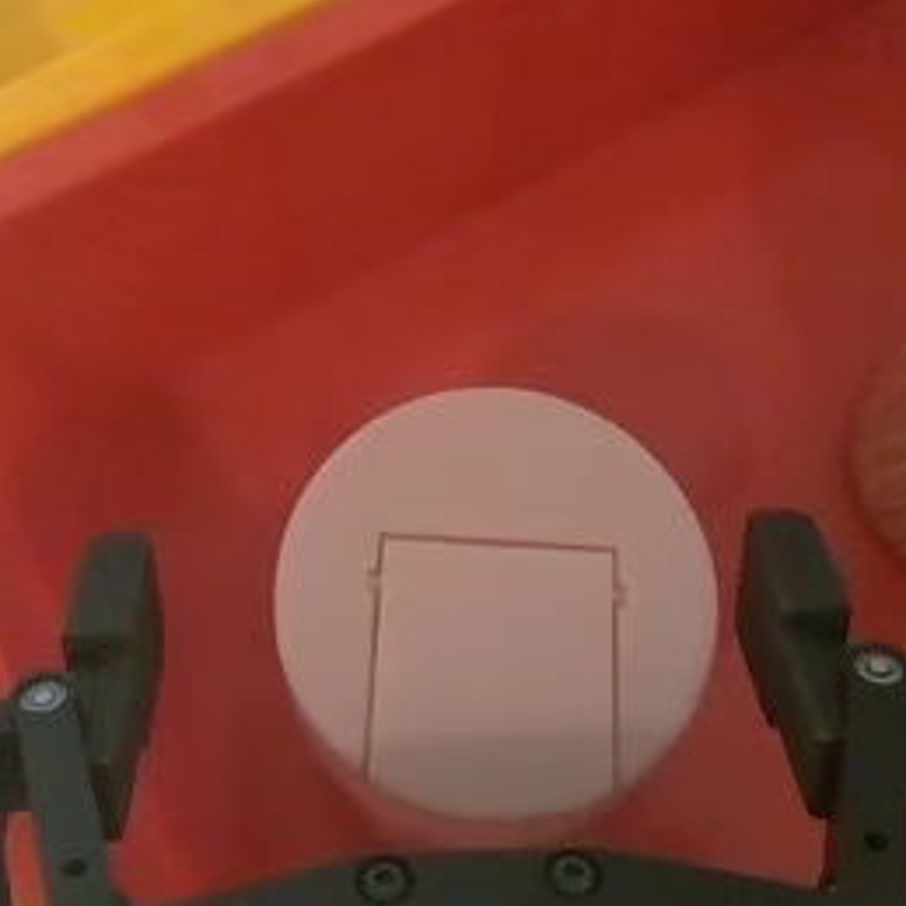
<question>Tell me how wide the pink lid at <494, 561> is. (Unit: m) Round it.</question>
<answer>0.05</answer>
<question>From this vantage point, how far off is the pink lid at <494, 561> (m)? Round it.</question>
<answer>0.15</answer>
